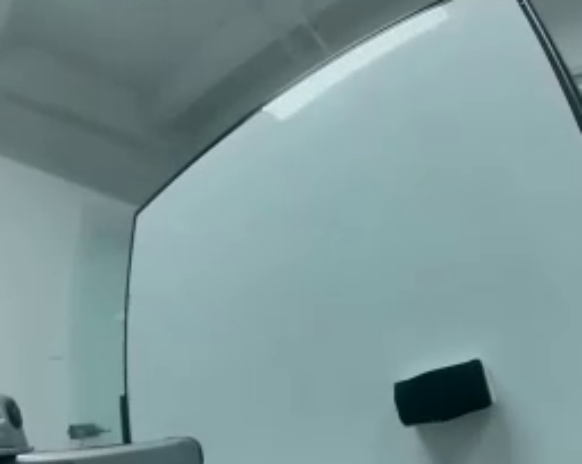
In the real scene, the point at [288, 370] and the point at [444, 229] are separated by 12.0 in, point to point.
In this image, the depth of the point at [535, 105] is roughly 13.5 in.
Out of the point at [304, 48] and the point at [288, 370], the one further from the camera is the point at [304, 48].
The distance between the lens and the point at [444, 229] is 14.9 in.
